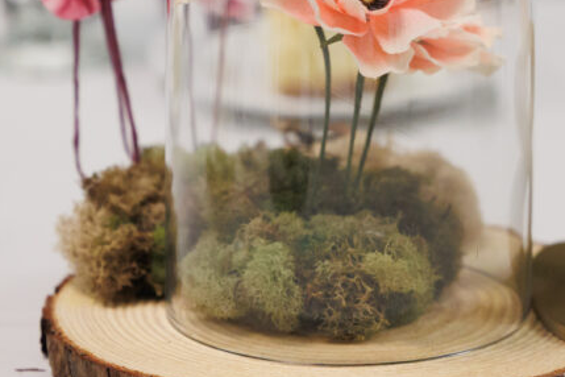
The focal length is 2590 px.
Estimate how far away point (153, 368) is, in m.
0.971
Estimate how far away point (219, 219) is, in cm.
101.3
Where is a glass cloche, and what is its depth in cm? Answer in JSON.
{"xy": [350, 67], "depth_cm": 101.1}
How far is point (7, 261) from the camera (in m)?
1.127
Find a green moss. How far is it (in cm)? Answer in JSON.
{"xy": [318, 241], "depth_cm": 98.6}
